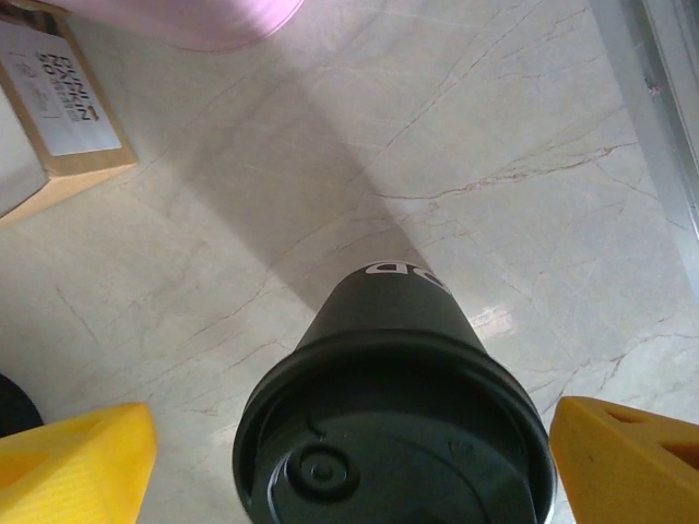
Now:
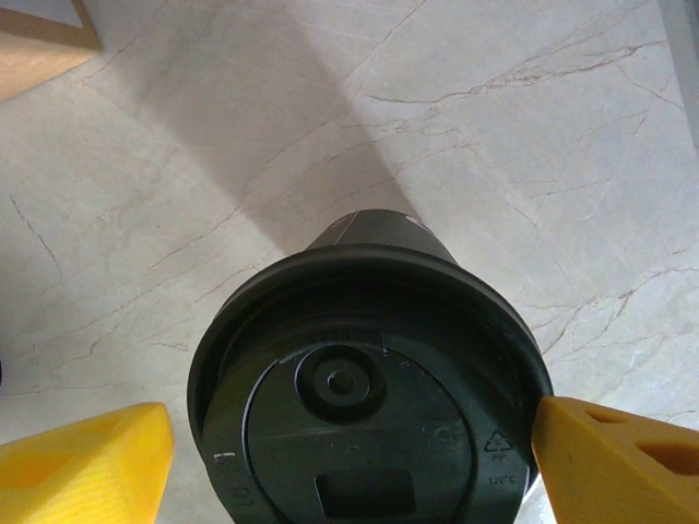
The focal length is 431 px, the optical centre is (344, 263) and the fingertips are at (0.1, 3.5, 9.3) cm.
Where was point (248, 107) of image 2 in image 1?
[267, 206]
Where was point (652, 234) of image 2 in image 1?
[638, 304]
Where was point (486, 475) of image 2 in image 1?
out of view
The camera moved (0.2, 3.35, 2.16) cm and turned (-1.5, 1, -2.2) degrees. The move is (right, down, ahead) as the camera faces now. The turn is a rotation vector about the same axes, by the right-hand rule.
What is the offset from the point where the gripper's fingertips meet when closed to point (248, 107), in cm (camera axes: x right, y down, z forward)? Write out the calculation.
In image 1: (267, 206)
Lens distortion: small
With the camera's turn undone = (267, 206) rotated by (1.5, -1, 2.2) degrees = (261, 191)
Disparity in y = 191 - 107 = 84 px
Pixels from centre = 191 - 263 = -72 px
Depth = (focal length * move down - pixels from centre * move ahead) / disparity = (431 * 3.35 - (-72) * 2.16) / 84 = (1443.85 - (-155.52)) / 84 = 1599.37 / 84 = 19.0 cm
Right of the camera = (x - centre x) * depth / focal length = (248 - 344) * 19.0 / 431 = -4.2 cm
Down from the camera = (y - centre y) * depth / focal length = (107 - 263) * 19.0 / 431 = -6.9 cm
Offset = (right, down, depth) - fingertips = (-4.2, -6.9, 19.0) - (0.1, 3.5, 9.3) = (-4.3, -10.4, 9.7) cm
Between the fingers? no
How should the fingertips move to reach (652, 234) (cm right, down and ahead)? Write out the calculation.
In image 1: (638, 304)
Lens distortion: small
With the camera's turn undone = (638, 304) rotated by (1.5, -1, 2.2) degrees = (625, 303)
Disparity in y = 303 - 234 = 69 px
Pixels from centre = 303 - 263 = 40 px
Depth = (focal length * move down - pixels from centre * move ahead) / disparity = (431 * 3.35 - 40 * 2.16) / 69 = (1443.85 - 86.4) / 69 = 1357.45 / 69 = 19.7 cm
Right of the camera ≈ 14.3 cm
Down from the camera ≈ -1.4 cm
Offset = (right, down, depth) - fingertips = (14.3, -1.4, 19.7) - (0.1, 3.5, 9.3) = (14.2, -4.9, 10.4) cm
Between the fingers? no
